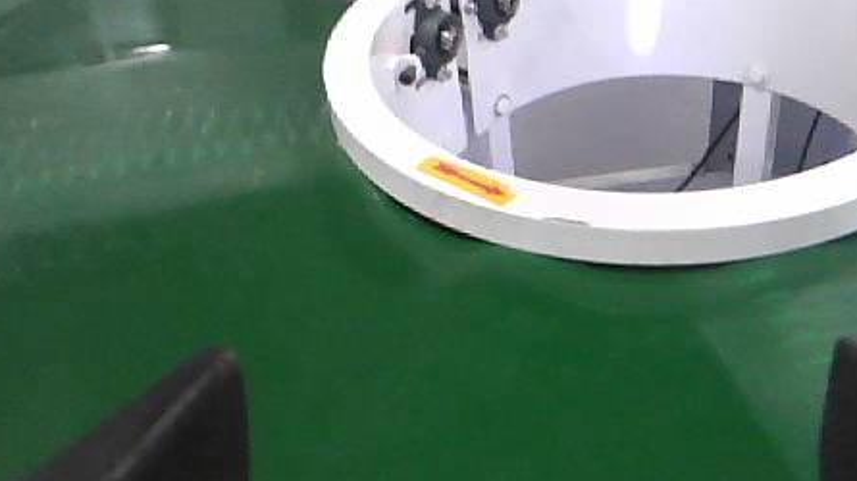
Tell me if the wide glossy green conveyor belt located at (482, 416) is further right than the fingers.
No
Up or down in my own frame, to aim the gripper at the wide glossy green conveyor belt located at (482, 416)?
down
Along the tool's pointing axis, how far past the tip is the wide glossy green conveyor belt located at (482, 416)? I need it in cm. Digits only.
35.8
